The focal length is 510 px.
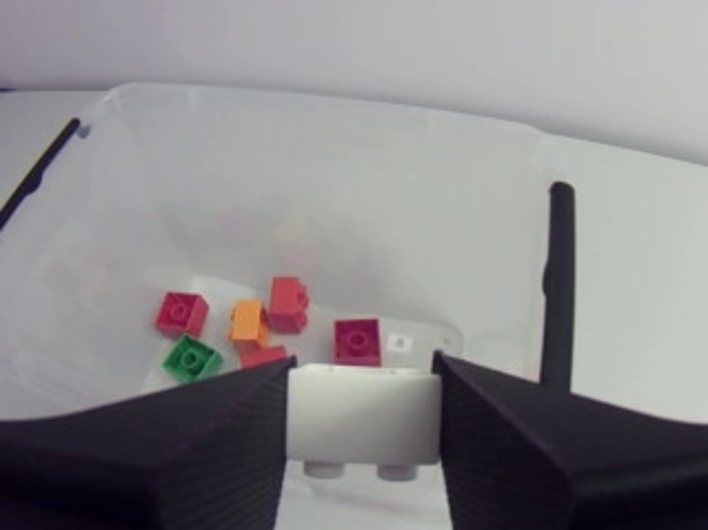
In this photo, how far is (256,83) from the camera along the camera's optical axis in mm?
551

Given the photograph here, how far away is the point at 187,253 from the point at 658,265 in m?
0.402

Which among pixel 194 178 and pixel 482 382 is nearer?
pixel 482 382

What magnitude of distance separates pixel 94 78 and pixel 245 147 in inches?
17.98

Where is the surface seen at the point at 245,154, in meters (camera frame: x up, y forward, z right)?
(0.066, 0.295, -0.066)

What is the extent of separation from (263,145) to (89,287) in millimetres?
147

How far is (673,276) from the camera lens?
38.4cm

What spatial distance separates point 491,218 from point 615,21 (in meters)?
0.276

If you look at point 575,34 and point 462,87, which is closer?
point 575,34

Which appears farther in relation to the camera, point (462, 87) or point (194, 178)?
point (462, 87)

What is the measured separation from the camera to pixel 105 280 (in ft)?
1.023

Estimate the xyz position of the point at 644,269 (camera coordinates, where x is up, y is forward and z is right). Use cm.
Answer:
(-0.7, 39.0, 25.3)

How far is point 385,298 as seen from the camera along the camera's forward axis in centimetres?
36.6

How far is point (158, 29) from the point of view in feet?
1.674

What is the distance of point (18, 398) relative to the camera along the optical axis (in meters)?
0.354

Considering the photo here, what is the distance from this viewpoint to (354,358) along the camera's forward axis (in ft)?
1.116

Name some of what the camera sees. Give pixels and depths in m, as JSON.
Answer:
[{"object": "white brick", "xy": [356, 406], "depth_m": 0.092}]

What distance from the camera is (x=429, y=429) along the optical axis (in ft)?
0.302
